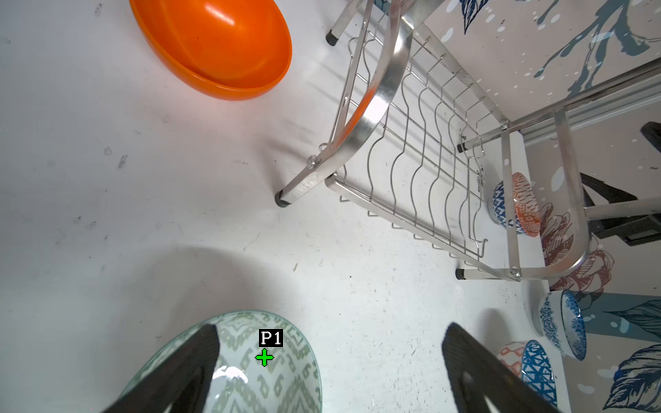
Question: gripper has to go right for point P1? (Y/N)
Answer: N

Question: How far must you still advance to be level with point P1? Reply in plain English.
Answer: Ignoring sideways offset, point P1 is ahead of the fingertips along the gripper's axis by 5.3 cm.

